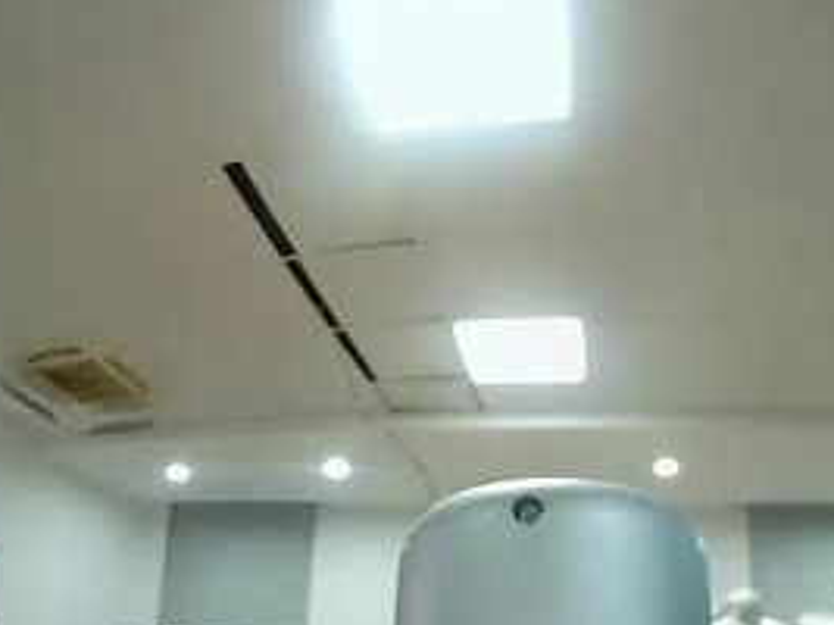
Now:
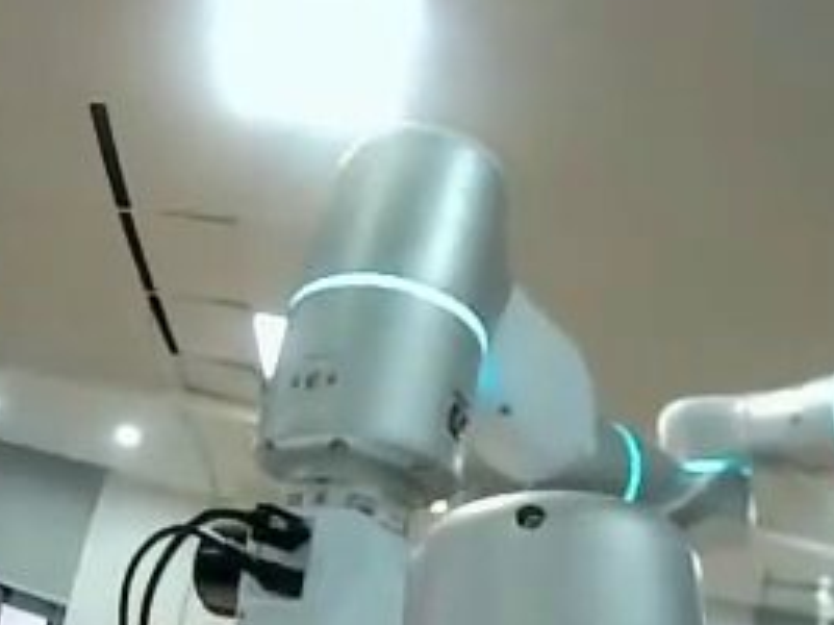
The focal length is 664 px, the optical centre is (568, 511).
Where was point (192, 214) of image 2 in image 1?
[365, 244]
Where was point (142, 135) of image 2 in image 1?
[289, 184]
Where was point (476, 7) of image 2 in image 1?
out of view
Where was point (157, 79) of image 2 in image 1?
[292, 123]
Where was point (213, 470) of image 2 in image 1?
[432, 480]
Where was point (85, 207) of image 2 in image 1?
[245, 264]
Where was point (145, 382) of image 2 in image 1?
[345, 415]
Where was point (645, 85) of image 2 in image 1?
[814, 19]
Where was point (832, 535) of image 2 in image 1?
out of view
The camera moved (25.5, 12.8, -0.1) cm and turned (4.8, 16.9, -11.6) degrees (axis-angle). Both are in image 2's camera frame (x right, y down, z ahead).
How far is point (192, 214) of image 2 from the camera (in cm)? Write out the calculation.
Same point in image 1: (365, 244)
Lens distortion: too large to triangulate
Depth by eye: about 214.8 cm
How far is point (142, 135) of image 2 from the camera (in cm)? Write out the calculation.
Same point in image 1: (289, 184)
Lens distortion: too large to triangulate
Depth by eye: about 173.3 cm
